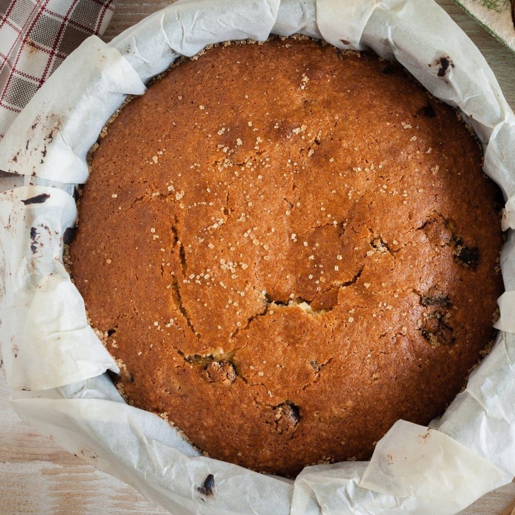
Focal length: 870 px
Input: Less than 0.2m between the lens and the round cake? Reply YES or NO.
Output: NO.
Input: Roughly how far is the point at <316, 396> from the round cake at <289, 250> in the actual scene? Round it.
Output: 0.06m.
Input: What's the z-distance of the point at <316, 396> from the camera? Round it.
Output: 0.38m.
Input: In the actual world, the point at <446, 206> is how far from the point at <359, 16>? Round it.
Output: 0.09m.
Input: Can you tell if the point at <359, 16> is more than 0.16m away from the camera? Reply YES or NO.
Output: YES.
